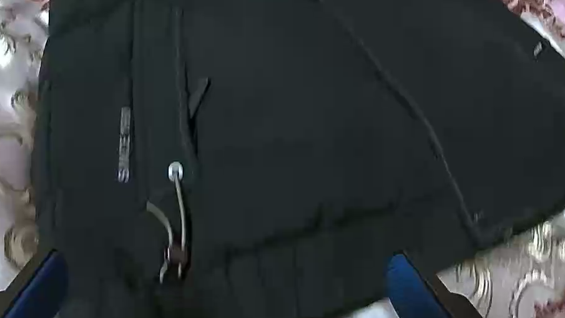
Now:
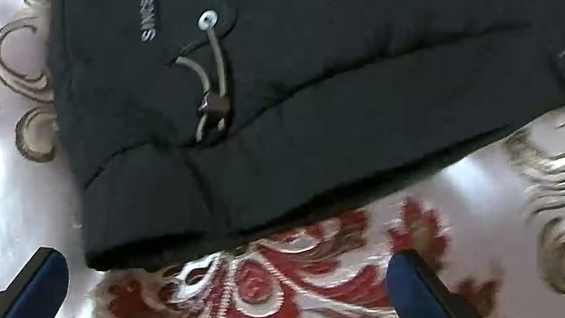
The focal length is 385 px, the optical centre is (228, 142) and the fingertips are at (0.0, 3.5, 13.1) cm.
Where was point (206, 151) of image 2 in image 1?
[166, 292]
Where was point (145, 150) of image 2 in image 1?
[115, 284]
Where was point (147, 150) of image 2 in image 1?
[117, 284]
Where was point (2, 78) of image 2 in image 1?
out of view
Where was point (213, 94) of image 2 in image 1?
[175, 244]
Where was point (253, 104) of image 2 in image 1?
[207, 260]
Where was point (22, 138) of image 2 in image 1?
[10, 249]
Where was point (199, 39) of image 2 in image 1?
[167, 189]
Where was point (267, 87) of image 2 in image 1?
[219, 247]
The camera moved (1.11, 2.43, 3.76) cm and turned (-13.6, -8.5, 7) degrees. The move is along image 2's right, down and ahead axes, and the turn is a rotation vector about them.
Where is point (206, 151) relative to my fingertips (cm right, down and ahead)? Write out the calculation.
In image 1: (166, 292)
Lens distortion: too large to triangulate
Depth ≈ 13.8 cm
Right of the camera = (x - centre x) * depth / focal length = (206 - 228) * 13.8 / 385 = -0.8 cm
Down from the camera = (y - centre y) * depth / focal length = (151 - 142) * 13.8 / 385 = 0.3 cm
From the fingertips = (right, down, depth) - fingertips = (-0.8, 0.3, 13.8) - (0.0, 3.5, 13.1) = (-0.8, -3.2, 0.7) cm
If I closed now, would that point be between the fingertips? no
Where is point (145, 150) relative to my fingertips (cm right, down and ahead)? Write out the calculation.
In image 1: (115, 284)
Lens distortion: too large to triangulate
Depth ≈ 13.6 cm
Right of the camera = (x - centre x) * depth / focal length = (145 - 228) * 13.6 / 385 = -2.9 cm
Down from the camera = (y - centre y) * depth / focal length = (150 - 142) * 13.6 / 385 = 0.3 cm
From the fingertips = (right, down, depth) - fingertips = (-2.9, 0.3, 13.6) - (0.0, 3.5, 13.1) = (-2.9, -3.2, 0.5) cm
If I closed now, would that point be between the fingertips? no
